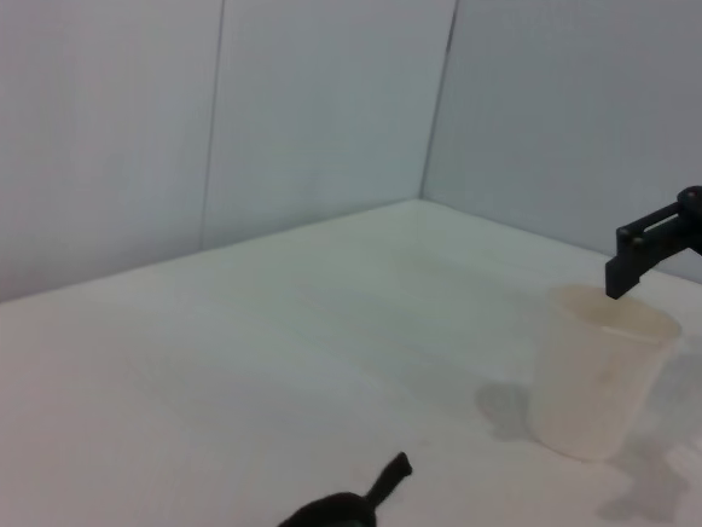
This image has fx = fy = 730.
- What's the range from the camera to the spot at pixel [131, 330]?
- The depth is 445 mm.
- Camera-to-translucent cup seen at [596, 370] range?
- Its depth is about 382 mm.
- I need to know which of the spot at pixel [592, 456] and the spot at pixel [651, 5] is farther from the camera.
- The spot at pixel [651, 5].
